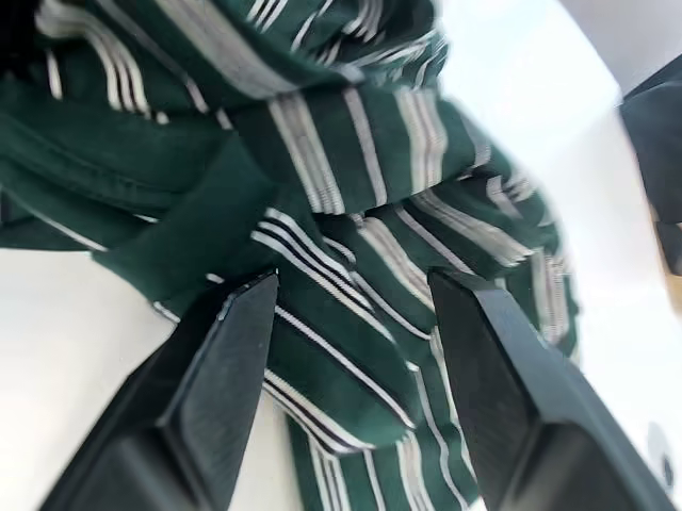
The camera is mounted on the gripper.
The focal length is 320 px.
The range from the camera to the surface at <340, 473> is 4.6 inches.
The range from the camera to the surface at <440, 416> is 5.7 inches.
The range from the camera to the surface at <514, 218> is 6.2 inches.
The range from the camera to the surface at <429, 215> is 6.0 inches.
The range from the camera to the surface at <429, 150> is 5.0 inches.
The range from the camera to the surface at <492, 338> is 2.4 inches.
